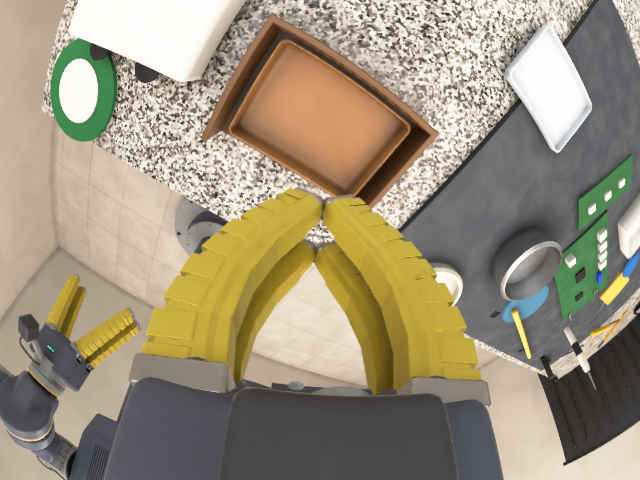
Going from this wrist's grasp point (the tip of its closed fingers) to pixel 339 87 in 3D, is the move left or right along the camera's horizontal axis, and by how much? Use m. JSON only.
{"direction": "right", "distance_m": 0.024}

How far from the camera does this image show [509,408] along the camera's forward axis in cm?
183.2

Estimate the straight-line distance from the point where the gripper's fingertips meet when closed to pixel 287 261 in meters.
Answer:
0.03

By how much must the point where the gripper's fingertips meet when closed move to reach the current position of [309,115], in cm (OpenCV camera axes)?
(-1.2, -14.5, 15.0)

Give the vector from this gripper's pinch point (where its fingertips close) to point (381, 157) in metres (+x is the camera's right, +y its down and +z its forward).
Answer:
(0.076, -0.095, 0.161)

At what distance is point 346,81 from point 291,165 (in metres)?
0.12

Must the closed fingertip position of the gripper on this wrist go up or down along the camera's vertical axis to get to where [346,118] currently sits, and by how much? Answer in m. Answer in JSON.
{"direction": "up", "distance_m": 0.142}

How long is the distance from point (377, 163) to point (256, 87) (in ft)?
0.56

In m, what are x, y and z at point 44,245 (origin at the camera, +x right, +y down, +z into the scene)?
(-2.182, 0.044, 1.261)

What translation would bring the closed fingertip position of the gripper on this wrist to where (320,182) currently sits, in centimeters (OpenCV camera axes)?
(0.1, -6.7, 18.3)

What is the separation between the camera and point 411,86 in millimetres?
275

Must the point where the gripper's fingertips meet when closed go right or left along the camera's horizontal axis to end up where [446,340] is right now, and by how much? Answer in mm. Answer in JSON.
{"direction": "right", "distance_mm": 39}

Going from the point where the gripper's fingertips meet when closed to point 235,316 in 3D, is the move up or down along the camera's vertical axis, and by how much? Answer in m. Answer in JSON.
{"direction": "down", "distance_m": 0.028}

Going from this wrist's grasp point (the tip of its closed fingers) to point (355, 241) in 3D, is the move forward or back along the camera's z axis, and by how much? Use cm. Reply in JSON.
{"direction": "back", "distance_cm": 3.7}

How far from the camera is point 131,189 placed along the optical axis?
120.3 centimetres

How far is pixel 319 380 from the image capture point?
91.35 inches

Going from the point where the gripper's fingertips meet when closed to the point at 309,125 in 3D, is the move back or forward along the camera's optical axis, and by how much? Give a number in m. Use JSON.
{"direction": "forward", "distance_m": 0.157}

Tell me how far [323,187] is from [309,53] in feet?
0.53

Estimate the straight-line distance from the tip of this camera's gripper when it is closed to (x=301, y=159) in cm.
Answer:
21.1

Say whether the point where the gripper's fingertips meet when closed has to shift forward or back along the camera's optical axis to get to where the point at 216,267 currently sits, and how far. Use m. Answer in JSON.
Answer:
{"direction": "back", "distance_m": 0.067}
